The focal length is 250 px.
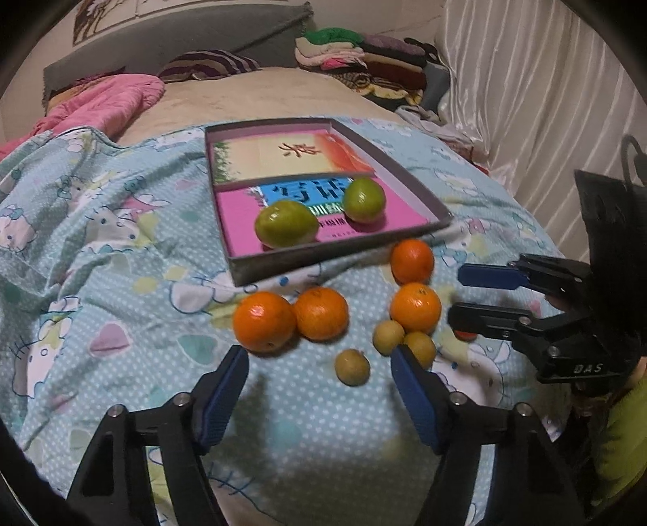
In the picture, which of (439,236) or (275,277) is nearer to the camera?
(275,277)

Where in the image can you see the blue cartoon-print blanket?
(101, 243)

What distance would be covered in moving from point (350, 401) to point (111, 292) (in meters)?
0.189

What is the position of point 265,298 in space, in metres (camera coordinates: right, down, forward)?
(-0.033, 0.009, 0.145)

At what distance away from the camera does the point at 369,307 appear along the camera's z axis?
0.186m

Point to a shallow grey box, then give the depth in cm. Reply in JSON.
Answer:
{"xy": [340, 253], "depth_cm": 18.9}

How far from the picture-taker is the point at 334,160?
302 millimetres

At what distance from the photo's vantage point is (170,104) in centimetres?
52.7

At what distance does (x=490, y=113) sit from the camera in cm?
103.9

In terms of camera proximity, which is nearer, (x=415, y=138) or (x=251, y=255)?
(x=251, y=255)

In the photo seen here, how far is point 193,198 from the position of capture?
0.744ft

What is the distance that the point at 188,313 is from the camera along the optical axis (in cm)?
14.6

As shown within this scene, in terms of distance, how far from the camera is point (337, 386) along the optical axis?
146 mm

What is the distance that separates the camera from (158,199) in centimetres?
21.5

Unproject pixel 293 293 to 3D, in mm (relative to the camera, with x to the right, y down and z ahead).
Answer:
(-20, 8, 180)

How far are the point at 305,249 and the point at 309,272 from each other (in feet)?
0.059

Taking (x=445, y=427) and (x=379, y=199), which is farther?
(x=379, y=199)

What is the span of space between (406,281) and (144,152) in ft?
1.433

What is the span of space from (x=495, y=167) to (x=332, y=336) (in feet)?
5.316
